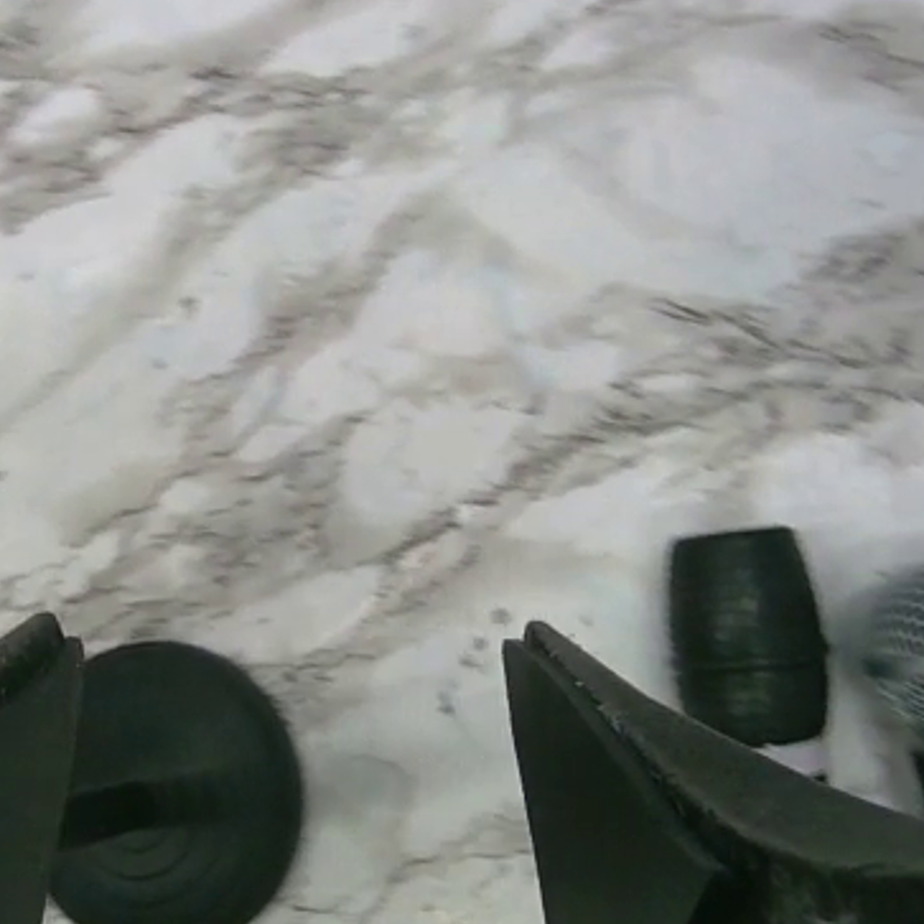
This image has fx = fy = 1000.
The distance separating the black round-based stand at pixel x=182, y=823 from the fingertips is 224 millimeters.
